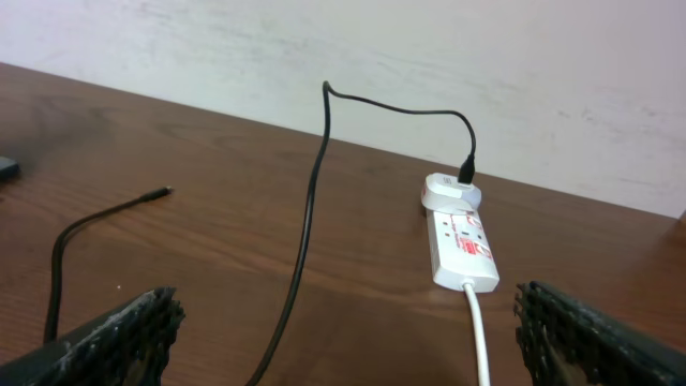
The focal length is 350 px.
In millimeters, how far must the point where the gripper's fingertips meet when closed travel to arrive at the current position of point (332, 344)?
197

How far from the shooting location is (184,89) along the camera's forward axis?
2.018ft

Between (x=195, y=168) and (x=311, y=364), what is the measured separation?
30.7 centimetres

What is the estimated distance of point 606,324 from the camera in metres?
0.07

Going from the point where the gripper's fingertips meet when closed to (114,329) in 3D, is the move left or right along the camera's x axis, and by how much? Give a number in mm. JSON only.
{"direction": "left", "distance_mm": 46}

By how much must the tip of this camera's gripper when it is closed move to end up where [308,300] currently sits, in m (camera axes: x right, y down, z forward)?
(-0.027, 0.061, 0.210)

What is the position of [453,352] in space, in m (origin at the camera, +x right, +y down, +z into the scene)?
(0.094, 0.132, 0.283)

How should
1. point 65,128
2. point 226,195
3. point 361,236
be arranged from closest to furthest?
1. point 361,236
2. point 226,195
3. point 65,128

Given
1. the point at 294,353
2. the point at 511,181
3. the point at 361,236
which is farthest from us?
the point at 511,181

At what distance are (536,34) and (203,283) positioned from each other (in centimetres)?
55.6

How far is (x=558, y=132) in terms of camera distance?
1.886ft

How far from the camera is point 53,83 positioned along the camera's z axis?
63.2cm

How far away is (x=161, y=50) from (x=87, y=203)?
0.33 meters

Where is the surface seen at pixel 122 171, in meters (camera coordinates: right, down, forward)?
(-0.269, -0.025, 0.429)

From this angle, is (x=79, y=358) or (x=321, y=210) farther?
(x=321, y=210)

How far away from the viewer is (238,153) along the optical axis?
0.51m

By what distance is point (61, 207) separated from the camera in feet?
1.17

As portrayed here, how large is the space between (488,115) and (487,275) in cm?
32.9

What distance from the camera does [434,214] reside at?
0.42 meters

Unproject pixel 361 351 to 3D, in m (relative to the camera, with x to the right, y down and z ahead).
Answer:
(0.017, 0.125, 0.271)

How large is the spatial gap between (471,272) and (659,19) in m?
0.47

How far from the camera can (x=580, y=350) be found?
7.1 cm

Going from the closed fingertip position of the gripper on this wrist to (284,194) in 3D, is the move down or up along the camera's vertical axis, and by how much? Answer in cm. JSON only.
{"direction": "up", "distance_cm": 3.0}

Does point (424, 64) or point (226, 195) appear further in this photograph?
point (424, 64)

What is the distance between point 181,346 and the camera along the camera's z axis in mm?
250

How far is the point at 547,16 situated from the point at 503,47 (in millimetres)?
68

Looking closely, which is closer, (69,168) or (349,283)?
(349,283)
